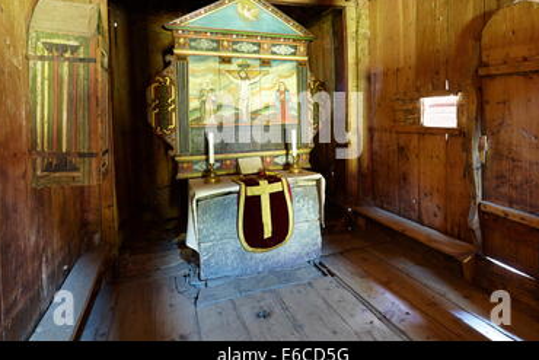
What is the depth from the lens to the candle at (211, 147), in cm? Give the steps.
Edges: (210, 131), (211, 167)
Real size across the line of sight ≈ 39.8 cm
Size in the image = √((211 - 210)² + (167 - 131)²) = 36 px
Focal length ≈ 300 px
Depth = focal length × real size / size in the image = 300 × 39.8 / 36 = 331.7 cm
